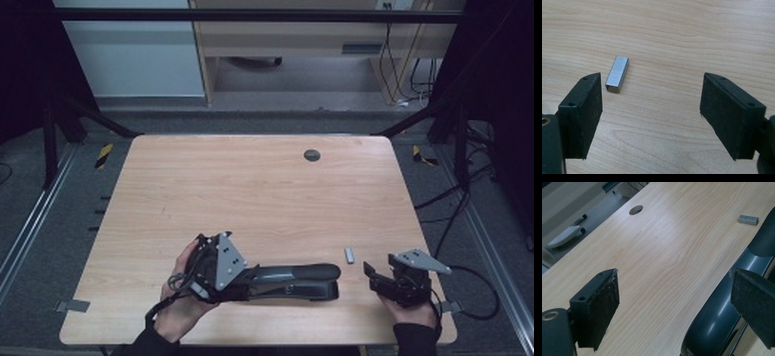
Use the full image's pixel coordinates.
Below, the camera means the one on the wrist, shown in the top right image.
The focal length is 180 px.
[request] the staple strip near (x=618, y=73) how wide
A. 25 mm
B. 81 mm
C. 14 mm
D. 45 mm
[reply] C.
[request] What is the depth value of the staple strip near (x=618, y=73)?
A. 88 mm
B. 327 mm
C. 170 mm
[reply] C.
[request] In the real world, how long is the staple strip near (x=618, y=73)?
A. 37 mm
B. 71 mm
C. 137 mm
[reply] A.
